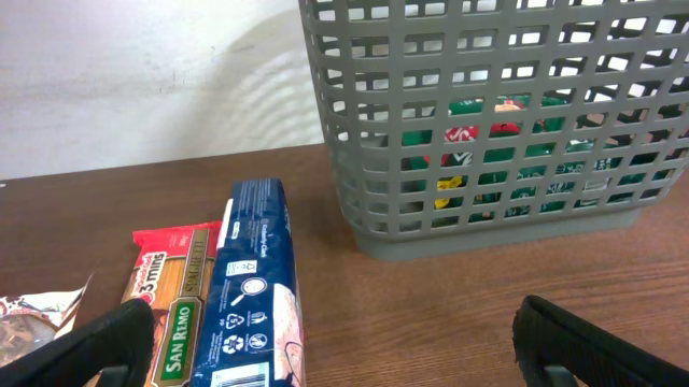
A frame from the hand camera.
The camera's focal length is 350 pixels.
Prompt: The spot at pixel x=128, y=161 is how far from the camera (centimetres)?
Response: approximately 58.9 cm

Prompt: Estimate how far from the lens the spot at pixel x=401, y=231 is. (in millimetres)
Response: approximately 332 mm

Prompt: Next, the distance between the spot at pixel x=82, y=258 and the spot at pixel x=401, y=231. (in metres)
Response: approximately 0.352 m

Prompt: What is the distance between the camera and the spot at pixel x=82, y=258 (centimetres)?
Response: approximately 38.6 cm

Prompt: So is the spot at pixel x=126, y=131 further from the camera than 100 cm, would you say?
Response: no

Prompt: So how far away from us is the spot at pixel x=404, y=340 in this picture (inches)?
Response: approximately 11.0 in

